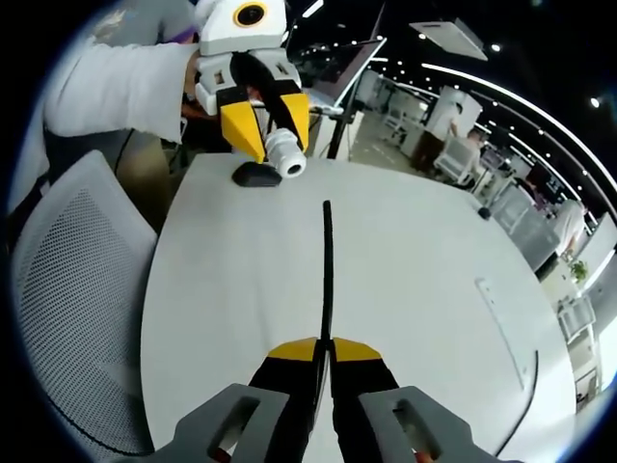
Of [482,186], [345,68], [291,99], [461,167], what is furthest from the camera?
[482,186]

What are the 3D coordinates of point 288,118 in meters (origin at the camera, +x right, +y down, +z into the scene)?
(-0.019, -0.085, 0.124)

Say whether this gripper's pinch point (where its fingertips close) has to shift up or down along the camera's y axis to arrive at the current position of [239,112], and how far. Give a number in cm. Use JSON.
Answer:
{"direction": "up", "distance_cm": 14.6}

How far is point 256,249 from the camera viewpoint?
0.274 meters

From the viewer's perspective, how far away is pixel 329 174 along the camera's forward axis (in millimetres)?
484

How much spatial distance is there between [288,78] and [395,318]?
295mm

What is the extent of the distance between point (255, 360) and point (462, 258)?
1.509 ft

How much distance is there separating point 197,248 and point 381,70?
233.57 inches

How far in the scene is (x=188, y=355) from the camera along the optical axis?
0.154 m

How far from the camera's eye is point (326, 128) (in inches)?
68.88

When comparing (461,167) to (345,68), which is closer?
(345,68)

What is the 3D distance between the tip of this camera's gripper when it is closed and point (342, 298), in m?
0.131

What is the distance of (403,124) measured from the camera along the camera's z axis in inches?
131.20

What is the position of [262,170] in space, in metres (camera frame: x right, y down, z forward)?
(-0.104, -0.136, 0.372)

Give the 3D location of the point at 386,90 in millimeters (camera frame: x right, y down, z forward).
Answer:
(1802, -3892, 4032)

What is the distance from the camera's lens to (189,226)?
0.885 feet

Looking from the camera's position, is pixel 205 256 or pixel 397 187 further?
pixel 397 187

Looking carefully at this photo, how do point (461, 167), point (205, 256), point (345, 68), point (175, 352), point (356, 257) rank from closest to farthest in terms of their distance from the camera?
point (175, 352)
point (205, 256)
point (356, 257)
point (345, 68)
point (461, 167)

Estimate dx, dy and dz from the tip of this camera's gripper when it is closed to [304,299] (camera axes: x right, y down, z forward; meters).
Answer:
(-0.019, 0.009, 0.114)

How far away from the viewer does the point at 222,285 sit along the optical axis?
223 mm

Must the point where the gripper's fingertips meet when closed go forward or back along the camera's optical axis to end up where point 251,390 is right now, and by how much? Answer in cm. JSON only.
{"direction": "back", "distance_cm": 7.1}

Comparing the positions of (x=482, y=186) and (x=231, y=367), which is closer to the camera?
(x=231, y=367)

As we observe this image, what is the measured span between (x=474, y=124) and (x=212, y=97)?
547.5 centimetres

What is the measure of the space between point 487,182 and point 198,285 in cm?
420.6

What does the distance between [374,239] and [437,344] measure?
0.677ft

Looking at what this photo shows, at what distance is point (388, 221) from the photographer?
15.90 inches

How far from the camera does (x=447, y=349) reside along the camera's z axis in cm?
22.3
